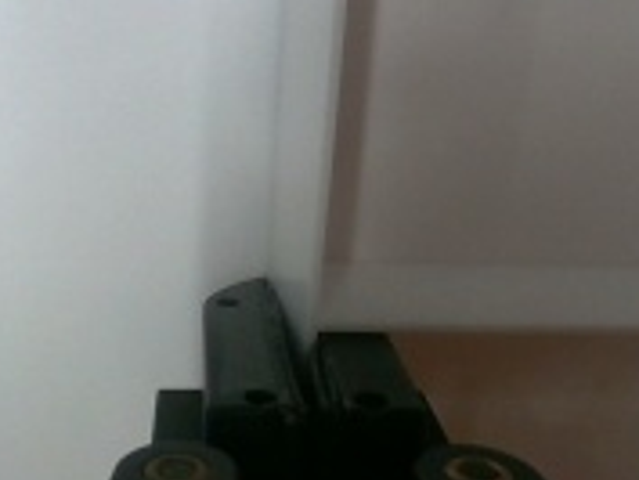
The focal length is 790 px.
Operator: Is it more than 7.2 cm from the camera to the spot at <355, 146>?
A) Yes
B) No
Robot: A)
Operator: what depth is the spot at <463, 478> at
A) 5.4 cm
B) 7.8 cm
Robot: B)
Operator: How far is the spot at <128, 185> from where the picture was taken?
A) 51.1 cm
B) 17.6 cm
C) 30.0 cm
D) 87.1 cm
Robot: B)
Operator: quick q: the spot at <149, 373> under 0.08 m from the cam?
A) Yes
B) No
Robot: B)
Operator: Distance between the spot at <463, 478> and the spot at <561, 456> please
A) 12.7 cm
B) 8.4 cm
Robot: A)
